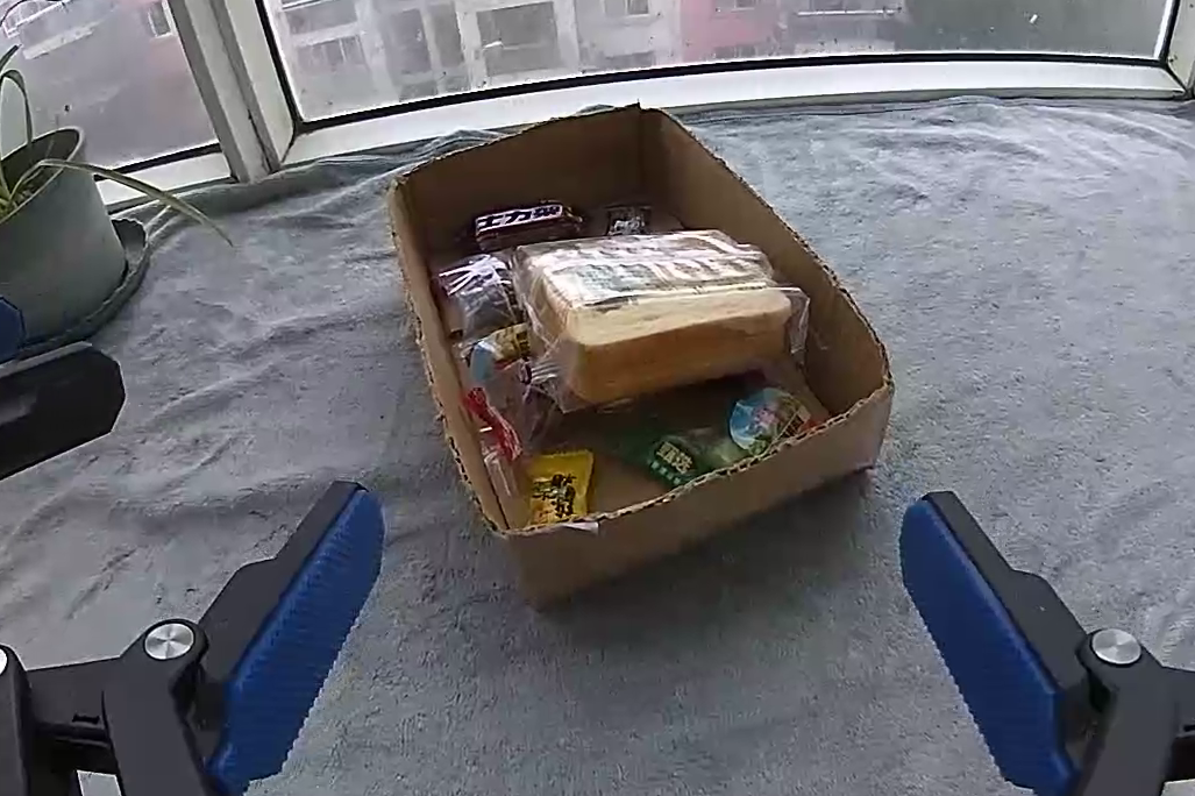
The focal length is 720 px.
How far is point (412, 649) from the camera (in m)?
0.252
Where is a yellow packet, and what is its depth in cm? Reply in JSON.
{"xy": [557, 476], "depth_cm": 29.5}
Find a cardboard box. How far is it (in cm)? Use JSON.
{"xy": [621, 155], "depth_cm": 44.3}
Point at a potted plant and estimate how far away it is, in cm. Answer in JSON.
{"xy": [21, 218], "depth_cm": 33.4}
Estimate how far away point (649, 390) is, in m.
0.287
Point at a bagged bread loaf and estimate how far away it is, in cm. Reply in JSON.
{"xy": [647, 313], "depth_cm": 28.6}
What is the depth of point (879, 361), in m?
0.273
